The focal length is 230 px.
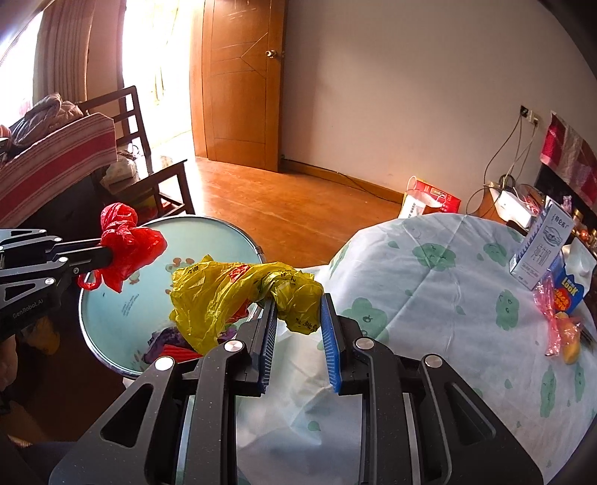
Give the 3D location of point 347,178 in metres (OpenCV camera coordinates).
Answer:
(0.405, -0.510, 1.684)

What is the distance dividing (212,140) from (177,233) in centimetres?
197.7

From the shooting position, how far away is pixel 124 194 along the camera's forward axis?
0.70 m

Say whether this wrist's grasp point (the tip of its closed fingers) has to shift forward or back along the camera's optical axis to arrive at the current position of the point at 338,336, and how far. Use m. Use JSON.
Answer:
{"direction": "back", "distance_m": 0.048}

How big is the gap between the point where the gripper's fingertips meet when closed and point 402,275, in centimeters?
13.5

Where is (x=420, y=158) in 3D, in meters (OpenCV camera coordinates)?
(0.866, -0.596, 1.340)

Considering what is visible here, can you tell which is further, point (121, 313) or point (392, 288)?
point (121, 313)

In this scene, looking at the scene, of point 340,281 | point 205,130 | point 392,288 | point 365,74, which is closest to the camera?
point 392,288

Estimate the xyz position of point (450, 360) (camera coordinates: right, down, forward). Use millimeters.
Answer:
(133, 99, 144)

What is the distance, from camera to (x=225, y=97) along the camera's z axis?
157.5 cm

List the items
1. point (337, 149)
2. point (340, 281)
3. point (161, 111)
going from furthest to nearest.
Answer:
point (161, 111) → point (337, 149) → point (340, 281)

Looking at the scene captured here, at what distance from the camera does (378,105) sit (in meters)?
1.26

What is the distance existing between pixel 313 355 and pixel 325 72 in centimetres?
171.7

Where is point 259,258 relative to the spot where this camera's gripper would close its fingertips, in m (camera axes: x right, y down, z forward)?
(-0.039, -0.022, 0.110)

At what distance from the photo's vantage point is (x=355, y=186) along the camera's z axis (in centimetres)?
168.8

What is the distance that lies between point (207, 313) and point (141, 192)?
915mm

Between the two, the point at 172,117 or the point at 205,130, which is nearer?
the point at 205,130

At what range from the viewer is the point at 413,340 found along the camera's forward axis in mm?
160

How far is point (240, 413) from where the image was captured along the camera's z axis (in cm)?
13.8

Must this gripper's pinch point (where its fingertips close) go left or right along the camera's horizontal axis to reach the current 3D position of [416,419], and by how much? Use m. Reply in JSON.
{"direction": "right", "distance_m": 0.037}

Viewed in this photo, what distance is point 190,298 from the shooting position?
122mm

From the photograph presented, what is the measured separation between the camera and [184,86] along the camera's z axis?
2483 mm

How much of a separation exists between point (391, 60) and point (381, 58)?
0.224 ft

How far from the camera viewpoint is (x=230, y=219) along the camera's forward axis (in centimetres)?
132.9

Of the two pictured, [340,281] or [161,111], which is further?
[161,111]

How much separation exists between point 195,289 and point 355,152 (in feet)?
5.49

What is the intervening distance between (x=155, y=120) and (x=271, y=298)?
358.6cm
